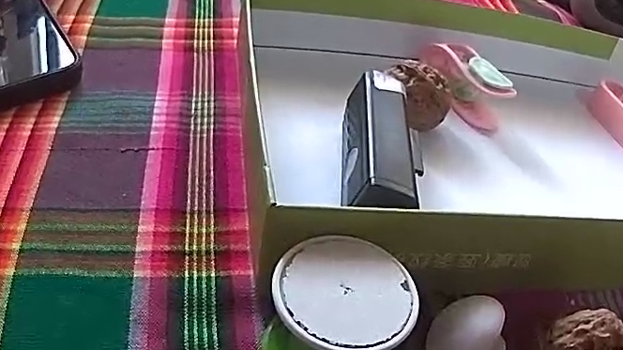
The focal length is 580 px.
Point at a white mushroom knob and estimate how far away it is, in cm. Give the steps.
Pixel: (466, 332)
Edges: (427, 335), (501, 335)
Span in pixels = 501 − 427 = 74 px
Real span ≈ 1.9 cm
Depth = focal length × real span / span in pixels = 580 × 1.9 / 74 = 14.9 cm
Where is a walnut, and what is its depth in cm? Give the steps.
Pixel: (426, 94)
Edges: (412, 60), (437, 126)
Span in pixels = √((437 − 412)² + (126 − 60)²) = 71 px
Real span ≈ 2.8 cm
Depth = focal length × real span / span in pixels = 580 × 2.8 / 71 = 22.9 cm
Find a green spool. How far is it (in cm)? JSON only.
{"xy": [340, 317], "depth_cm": 12.5}
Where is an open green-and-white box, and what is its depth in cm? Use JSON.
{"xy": [499, 244], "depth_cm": 15.8}
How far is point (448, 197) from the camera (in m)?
0.207
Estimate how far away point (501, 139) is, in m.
0.243
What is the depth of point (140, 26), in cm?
25.2
